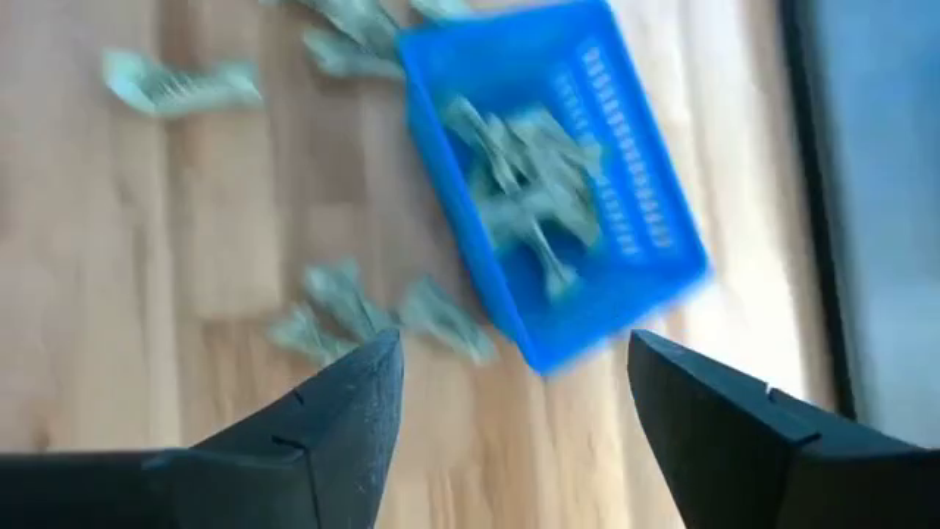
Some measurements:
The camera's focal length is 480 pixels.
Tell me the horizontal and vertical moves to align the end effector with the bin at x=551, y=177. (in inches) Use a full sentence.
Pointing the fingers straight at the bin at x=551, y=177 calls for a shift of 1.1 inches to the right and 0.5 inches up.
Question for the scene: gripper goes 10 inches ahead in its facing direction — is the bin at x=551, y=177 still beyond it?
no
